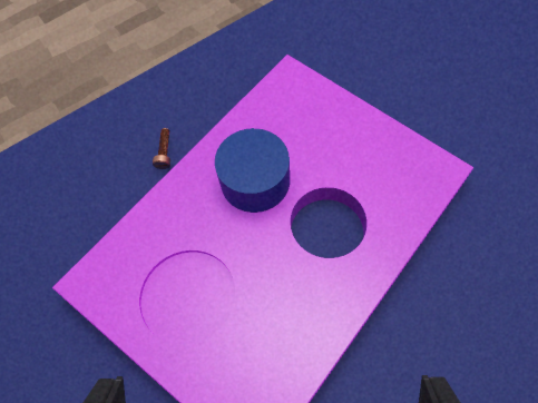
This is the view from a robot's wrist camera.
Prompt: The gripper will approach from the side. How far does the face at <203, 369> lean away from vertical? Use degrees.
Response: 90

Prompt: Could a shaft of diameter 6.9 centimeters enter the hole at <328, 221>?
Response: no

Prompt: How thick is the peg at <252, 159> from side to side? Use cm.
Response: 4.3

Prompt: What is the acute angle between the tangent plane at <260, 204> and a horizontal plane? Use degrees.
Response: 90

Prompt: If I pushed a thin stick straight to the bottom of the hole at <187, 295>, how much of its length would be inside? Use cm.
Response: 0.3

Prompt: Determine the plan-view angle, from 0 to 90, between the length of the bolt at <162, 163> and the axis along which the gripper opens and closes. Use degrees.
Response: 89

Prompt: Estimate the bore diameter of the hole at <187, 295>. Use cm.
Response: 5.3

